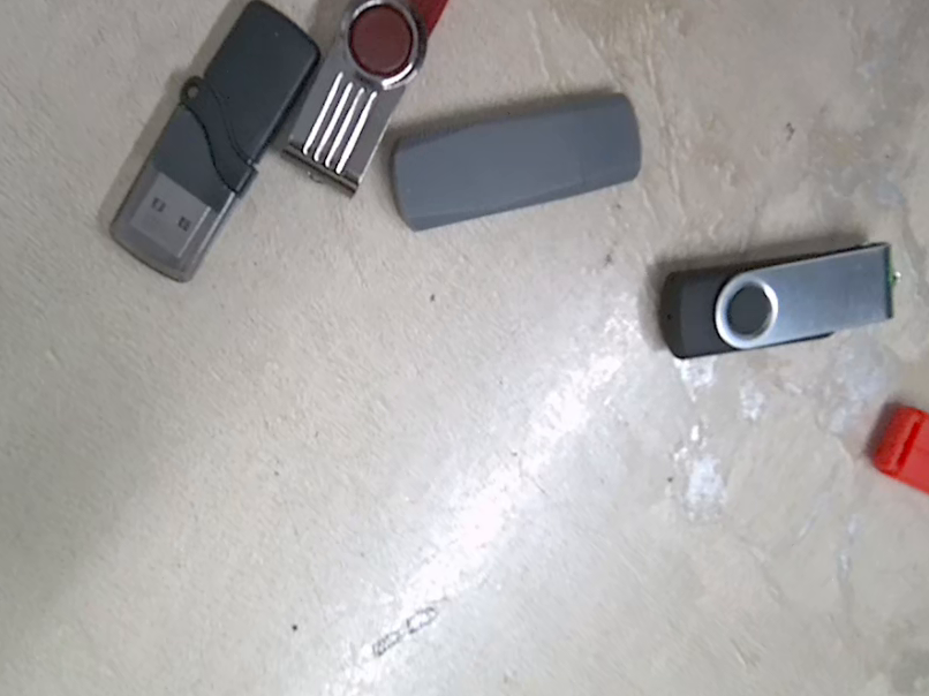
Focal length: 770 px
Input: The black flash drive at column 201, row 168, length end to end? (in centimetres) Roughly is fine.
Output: 5 cm.
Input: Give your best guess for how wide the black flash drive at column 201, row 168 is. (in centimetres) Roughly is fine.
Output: 2 cm.
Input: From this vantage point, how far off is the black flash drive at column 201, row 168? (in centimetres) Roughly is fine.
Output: 15 cm.
